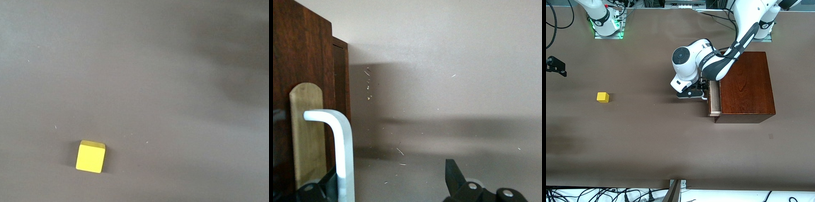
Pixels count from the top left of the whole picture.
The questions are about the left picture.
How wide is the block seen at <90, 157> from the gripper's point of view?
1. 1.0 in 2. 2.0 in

2

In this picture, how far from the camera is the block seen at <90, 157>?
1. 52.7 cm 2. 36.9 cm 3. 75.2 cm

1

